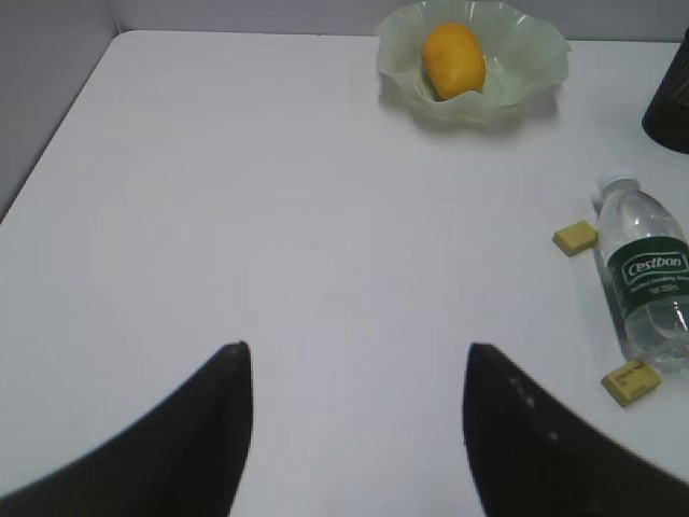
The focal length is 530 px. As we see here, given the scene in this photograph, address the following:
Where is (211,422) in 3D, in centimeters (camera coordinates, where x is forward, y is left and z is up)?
(9.1, 2.3, -3.1)

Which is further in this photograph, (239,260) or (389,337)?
(239,260)

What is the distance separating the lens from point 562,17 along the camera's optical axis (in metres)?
0.656

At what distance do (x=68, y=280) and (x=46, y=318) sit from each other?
35mm

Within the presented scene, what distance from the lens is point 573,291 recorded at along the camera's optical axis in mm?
422

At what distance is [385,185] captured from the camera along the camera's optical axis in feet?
1.642

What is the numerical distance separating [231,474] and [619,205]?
16.15 inches

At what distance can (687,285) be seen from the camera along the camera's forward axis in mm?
359

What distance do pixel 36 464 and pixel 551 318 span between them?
36.6 centimetres

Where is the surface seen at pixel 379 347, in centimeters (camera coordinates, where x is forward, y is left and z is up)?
(38.8, -2.6, -7.9)

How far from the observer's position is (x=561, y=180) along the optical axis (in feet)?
1.664

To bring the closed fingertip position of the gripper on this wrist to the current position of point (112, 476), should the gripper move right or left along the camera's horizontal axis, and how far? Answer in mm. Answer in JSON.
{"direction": "left", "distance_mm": 32}

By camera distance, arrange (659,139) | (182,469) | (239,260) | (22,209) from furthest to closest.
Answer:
(659,139) > (22,209) > (239,260) > (182,469)

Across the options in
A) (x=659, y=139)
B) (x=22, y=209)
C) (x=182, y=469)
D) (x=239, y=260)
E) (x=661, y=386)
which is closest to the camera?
(x=182, y=469)

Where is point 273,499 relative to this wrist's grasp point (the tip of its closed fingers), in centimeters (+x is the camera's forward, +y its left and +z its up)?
(20.0, 4.5, -12.4)

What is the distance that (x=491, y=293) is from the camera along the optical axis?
42.0 centimetres

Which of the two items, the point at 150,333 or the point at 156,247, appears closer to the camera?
the point at 150,333

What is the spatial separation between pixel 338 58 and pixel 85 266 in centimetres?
38.1

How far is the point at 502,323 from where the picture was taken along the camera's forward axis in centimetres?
40.2

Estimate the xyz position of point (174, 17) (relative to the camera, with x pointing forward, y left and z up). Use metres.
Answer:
(0.671, 0.213, 0.279)

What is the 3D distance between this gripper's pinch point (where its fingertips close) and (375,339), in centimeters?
27.5

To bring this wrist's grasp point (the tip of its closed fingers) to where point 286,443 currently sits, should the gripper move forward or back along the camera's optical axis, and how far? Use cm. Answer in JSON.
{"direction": "forward", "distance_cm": 22.2}

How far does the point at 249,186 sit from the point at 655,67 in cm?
50.6

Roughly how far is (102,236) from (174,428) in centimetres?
41.5

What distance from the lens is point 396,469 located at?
1.091 feet

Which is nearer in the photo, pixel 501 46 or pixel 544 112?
pixel 544 112

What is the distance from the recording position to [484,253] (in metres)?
0.447
